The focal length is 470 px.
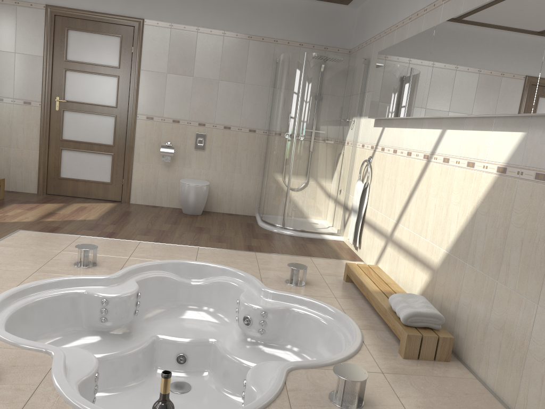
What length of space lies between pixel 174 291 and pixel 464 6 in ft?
9.09

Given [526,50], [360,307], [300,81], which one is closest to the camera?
[526,50]

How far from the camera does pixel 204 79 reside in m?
5.53

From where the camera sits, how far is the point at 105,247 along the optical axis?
3782 mm

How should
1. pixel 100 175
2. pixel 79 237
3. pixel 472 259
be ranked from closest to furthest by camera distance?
1. pixel 472 259
2. pixel 79 237
3. pixel 100 175

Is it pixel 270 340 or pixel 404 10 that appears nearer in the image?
pixel 270 340

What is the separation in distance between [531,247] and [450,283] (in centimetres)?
72

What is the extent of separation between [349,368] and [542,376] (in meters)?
0.78

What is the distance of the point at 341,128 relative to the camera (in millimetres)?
4916

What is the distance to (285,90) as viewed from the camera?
5.00 metres

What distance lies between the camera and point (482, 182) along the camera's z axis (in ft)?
8.30

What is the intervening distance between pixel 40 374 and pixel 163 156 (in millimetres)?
3801

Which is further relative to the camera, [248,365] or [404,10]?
[404,10]

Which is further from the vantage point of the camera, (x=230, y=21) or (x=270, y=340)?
(x=230, y=21)

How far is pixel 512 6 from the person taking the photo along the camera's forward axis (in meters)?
2.28

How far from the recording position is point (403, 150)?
3.68 meters

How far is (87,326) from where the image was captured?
302 centimetres

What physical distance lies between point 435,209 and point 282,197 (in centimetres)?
225

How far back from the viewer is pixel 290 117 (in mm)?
4964

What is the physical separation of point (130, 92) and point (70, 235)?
2.15 m

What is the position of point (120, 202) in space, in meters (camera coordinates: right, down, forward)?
(-1.82, -0.02, 5.67)

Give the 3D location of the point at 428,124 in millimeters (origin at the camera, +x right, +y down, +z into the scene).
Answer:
(1082, -555, 3269)

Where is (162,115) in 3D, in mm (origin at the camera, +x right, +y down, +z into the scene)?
(-1301, -1044, 5560)
